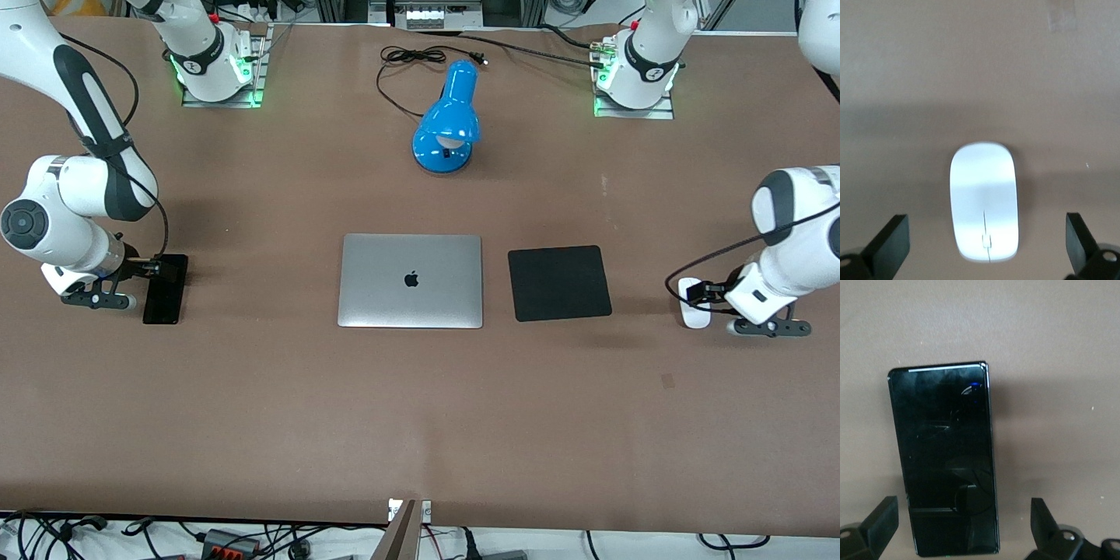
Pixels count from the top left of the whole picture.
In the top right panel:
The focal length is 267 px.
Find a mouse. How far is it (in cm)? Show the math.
Location: (985, 200)
Opposite edges: (950, 204), (1017, 200)
Apparent span = √((1017 - 950)² + (204 - 200)²) = 67 px
True span ≈ 6.0 cm
Distance = focal length × true span / apparent span = 267 × 6.0 / 67 = 23.9 cm
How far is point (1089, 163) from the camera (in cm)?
23.6
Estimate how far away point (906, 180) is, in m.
0.24
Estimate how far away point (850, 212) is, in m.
0.25
